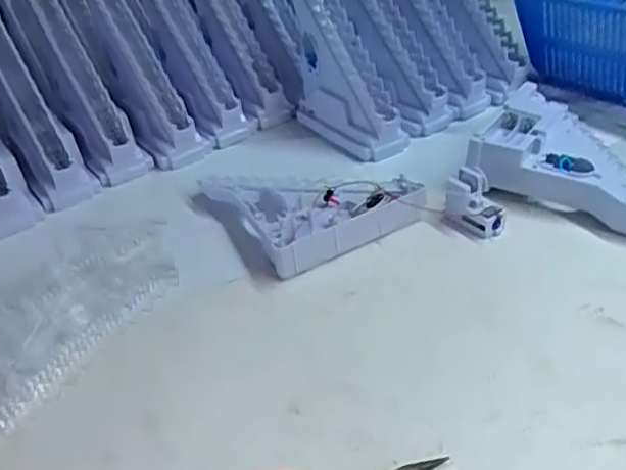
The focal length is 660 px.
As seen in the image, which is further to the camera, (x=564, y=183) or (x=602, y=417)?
(x=564, y=183)

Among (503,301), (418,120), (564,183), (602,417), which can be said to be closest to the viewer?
(602,417)

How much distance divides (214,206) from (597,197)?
30.5 cm

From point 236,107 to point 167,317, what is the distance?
0.27 m

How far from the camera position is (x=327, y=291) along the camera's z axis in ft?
1.55

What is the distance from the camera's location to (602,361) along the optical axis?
0.39 metres

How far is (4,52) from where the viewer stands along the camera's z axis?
22.45 inches

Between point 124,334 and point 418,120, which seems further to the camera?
point 418,120

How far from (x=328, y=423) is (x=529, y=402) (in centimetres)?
11.6

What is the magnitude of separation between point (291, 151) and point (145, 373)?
0.29 m

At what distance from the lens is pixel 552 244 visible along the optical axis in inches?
19.37

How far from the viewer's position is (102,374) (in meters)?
0.42

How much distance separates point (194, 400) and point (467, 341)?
17.2cm

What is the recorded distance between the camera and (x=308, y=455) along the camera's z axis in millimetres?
365

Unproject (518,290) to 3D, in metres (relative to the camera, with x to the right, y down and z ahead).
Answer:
(0.139, 0.038, 0.443)

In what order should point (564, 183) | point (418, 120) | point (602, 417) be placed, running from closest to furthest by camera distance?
point (602, 417), point (564, 183), point (418, 120)

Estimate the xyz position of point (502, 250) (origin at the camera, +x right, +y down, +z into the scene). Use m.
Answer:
(0.141, 0.012, 0.483)

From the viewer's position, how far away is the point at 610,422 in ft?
1.17

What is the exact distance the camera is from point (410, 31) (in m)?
0.65

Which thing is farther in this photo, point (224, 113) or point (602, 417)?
point (224, 113)

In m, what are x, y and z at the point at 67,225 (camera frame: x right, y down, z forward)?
(-0.208, -0.008, 0.568)

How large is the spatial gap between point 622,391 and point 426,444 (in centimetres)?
11.9

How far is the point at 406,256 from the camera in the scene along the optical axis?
19.39 inches
